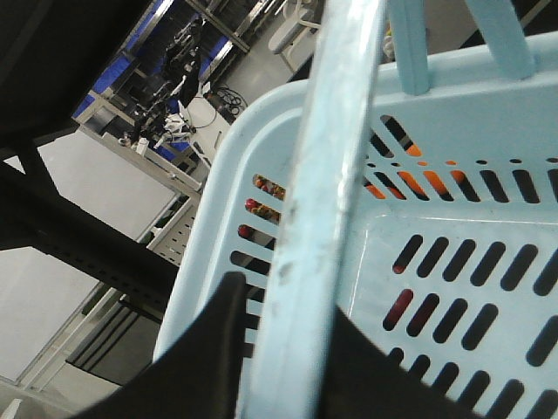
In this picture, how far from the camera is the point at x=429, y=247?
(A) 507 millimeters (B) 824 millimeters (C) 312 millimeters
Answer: C
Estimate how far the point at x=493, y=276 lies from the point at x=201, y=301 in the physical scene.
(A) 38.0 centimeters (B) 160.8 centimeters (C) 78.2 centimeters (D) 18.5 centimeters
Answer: D
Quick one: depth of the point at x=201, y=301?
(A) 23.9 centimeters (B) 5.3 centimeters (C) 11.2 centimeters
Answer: A
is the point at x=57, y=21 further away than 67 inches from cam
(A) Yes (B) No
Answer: B
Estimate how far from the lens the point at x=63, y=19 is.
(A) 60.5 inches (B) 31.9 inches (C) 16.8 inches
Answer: B
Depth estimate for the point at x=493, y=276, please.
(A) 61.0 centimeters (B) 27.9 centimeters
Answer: B
